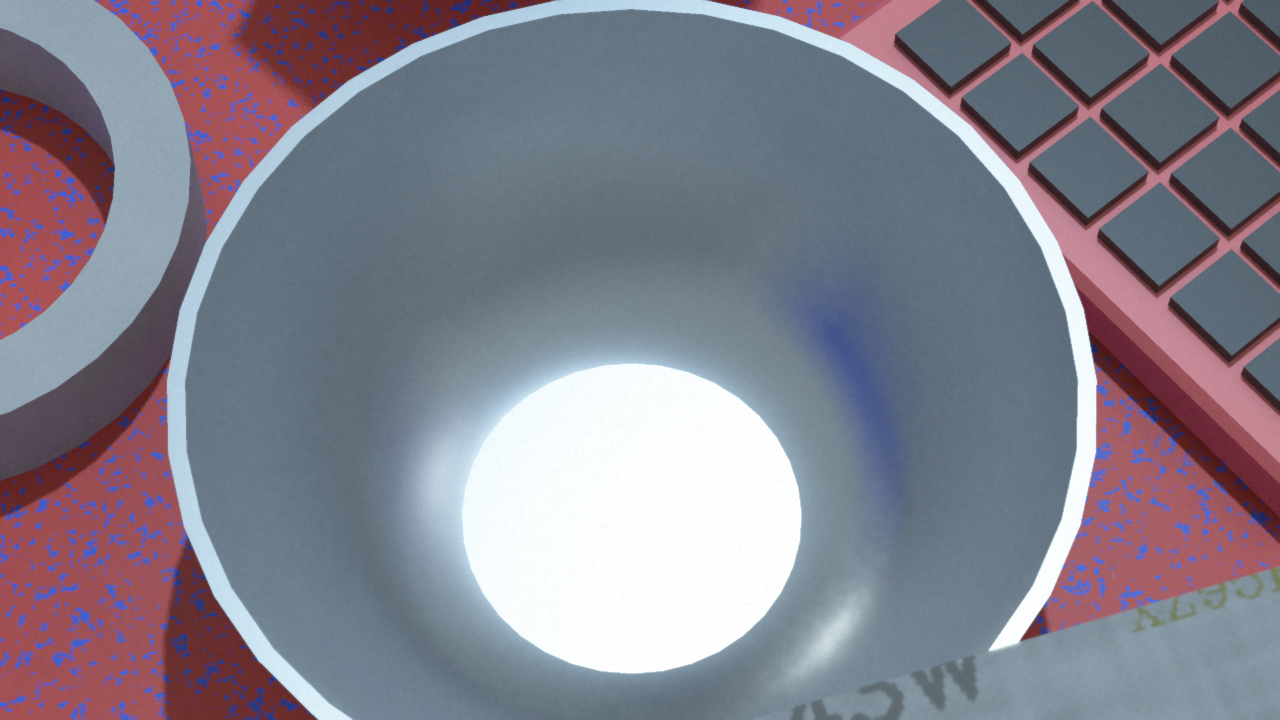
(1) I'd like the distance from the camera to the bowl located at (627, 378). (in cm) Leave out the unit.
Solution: 54.3
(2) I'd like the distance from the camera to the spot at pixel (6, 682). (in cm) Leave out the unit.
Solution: 51.9
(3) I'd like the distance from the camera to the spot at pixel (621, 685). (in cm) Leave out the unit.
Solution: 51.4
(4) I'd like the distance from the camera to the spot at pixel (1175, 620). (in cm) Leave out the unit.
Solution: 28.9
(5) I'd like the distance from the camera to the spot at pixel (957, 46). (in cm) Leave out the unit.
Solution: 56.2
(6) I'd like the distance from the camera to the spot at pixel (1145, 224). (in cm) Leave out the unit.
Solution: 54.4
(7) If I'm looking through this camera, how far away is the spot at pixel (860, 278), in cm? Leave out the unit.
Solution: 53.3
